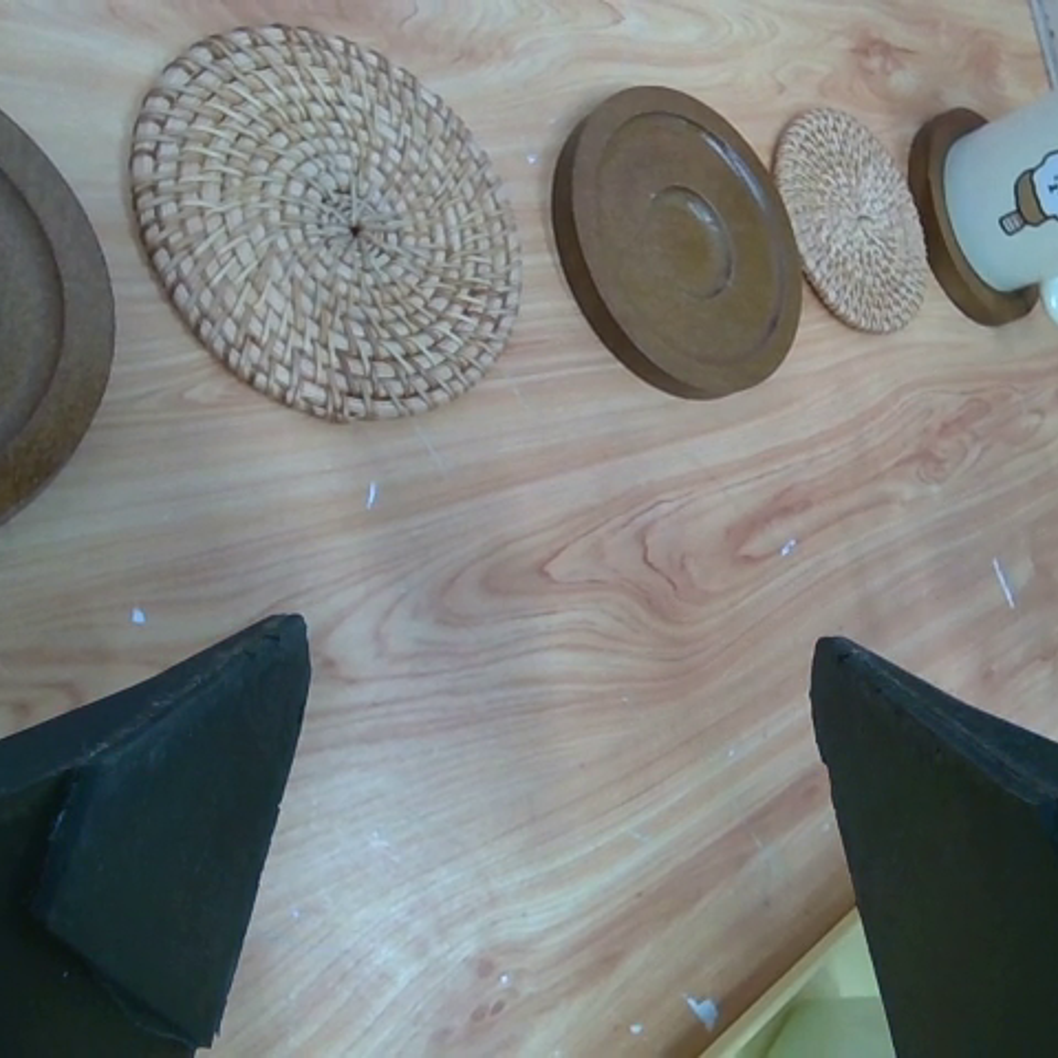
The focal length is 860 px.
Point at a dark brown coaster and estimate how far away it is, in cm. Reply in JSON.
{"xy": [675, 243], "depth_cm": 29.9}
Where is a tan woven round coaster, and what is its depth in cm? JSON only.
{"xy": [329, 232], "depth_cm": 22.3}
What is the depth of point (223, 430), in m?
0.206
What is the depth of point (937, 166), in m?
0.411
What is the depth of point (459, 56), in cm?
26.3
